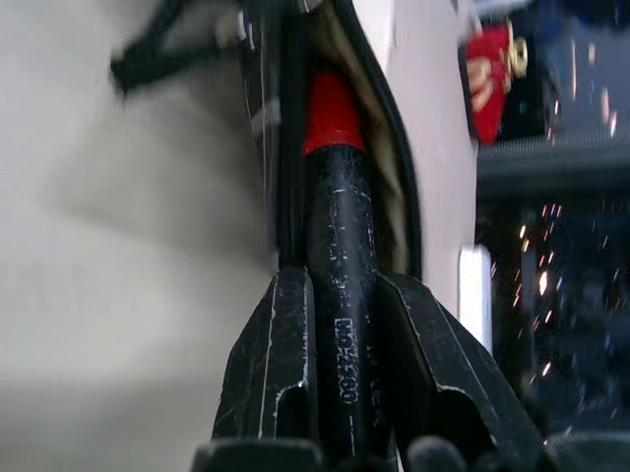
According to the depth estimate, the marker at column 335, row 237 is 9 centimetres from the camera.
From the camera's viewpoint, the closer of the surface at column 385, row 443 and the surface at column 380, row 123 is the surface at column 385, row 443.
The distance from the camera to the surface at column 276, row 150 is 11 centimetres.
